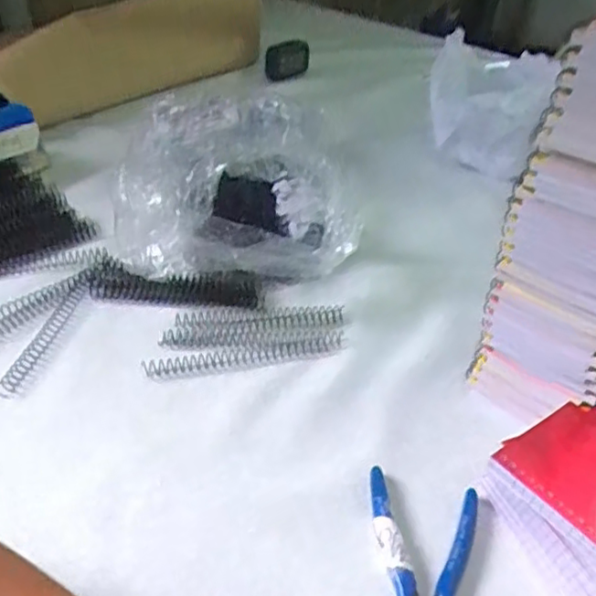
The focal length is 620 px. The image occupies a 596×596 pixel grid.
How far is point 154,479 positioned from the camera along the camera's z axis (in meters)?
0.43

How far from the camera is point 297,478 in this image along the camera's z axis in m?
0.44

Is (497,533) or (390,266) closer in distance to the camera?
(497,533)

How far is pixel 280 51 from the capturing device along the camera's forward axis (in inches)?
41.04

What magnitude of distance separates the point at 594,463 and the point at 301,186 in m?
0.37

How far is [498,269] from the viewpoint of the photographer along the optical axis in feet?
1.45

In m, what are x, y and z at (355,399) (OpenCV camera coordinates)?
(0.045, 0.080, 0.489)

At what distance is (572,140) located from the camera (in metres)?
0.36

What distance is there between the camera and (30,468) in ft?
1.44

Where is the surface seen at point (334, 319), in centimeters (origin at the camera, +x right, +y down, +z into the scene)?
(3.2, 1.9, 55.8)

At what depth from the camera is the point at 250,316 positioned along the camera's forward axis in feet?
1.81

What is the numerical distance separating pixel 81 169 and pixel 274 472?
1.714 feet

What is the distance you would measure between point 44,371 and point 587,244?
41.1 cm

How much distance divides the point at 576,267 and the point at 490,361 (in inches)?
4.45

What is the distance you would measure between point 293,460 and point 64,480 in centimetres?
15.8

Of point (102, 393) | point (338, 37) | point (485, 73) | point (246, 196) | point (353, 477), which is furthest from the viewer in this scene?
point (338, 37)

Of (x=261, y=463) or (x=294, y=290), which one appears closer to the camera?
(x=261, y=463)

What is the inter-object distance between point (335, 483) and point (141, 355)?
0.19 m

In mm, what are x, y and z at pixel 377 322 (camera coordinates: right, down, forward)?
(71, 22, 559)

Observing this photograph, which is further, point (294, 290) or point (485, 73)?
point (485, 73)

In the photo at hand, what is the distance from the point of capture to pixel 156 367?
49.6cm

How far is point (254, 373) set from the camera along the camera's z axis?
50.9 cm

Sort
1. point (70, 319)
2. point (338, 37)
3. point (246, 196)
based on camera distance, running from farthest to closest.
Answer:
point (338, 37) > point (246, 196) > point (70, 319)
